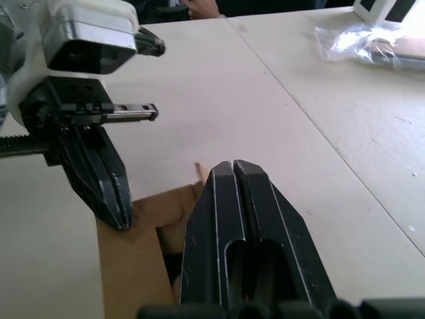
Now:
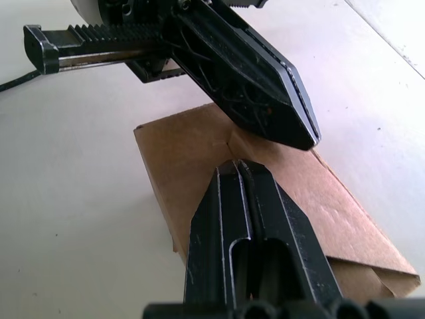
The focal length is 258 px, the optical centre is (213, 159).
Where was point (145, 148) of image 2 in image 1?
[100, 233]
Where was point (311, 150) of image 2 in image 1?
hidden
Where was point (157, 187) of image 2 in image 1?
[103, 263]
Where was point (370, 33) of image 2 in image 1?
[313, 128]
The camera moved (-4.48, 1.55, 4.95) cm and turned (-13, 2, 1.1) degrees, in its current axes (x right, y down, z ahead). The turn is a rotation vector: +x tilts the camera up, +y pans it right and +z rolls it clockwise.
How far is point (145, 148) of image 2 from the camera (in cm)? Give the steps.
In image 1: (100, 233)
Lens distortion: small
Without the rotation = (100, 233) rotated by (13, -2, -1.1) degrees = (95, 175)
Shift in x = 95 - 145 = -50 px
Pixels from centre = 95 - 213 = -118 px
Depth = (focal length * move right - pixels from centre * move ahead) / shift = (258 * (-4.48) - (-118) * 4.95) / (-50) = (-1155.84 - (-584.1)) / (-50) = -571.74 / (-50) = 11.4 cm
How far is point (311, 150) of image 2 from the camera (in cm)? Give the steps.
In image 1: hidden, so can't triangulate
Depth by eye ≈ 11.1 cm
